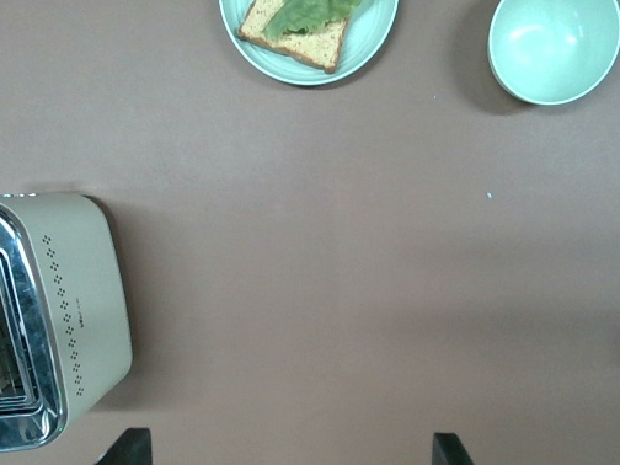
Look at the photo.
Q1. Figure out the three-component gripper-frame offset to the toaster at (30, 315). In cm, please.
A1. left: 26.2, up: 0.4 and forward: 27.6

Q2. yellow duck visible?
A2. no

